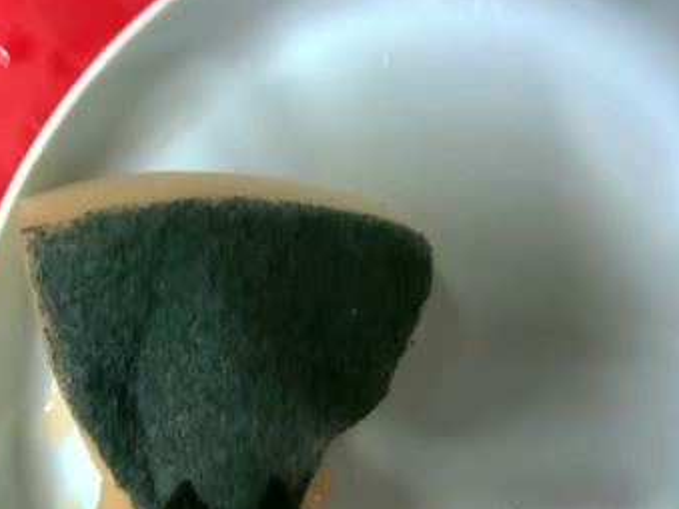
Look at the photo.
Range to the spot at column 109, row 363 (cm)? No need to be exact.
Roughly 8 centimetres.

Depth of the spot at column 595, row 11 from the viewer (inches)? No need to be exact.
That's 5 inches.

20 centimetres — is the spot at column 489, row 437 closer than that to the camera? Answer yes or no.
Yes

